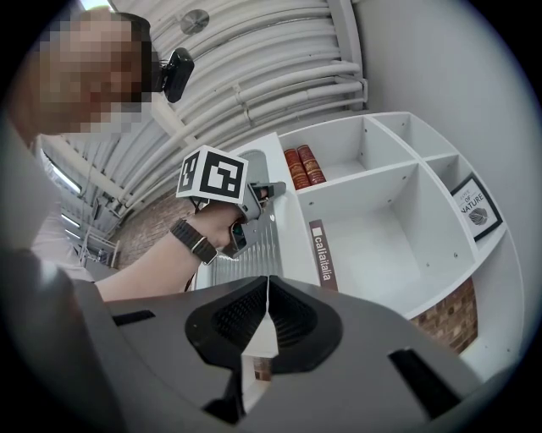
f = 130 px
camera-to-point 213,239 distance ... 0.176 m
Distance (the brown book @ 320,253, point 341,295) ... 0.207 m
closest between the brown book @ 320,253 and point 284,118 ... the brown book @ 320,253
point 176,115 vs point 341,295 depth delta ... 0.910 m
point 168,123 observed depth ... 0.890 m
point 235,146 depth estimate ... 1.125 m
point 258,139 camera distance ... 0.462 m
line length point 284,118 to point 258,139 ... 0.698 m
